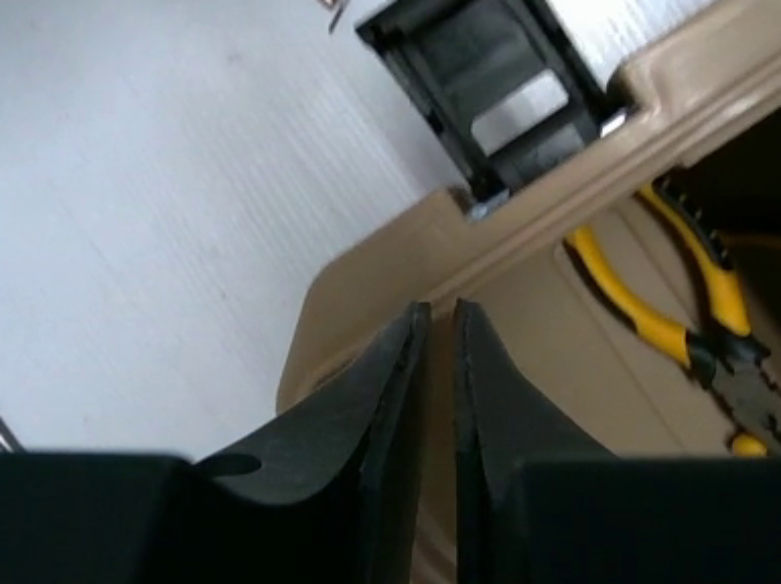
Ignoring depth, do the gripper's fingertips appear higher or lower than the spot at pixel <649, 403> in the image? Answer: higher
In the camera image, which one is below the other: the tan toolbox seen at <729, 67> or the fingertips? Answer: the fingertips
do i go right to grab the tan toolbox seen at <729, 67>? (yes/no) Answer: yes
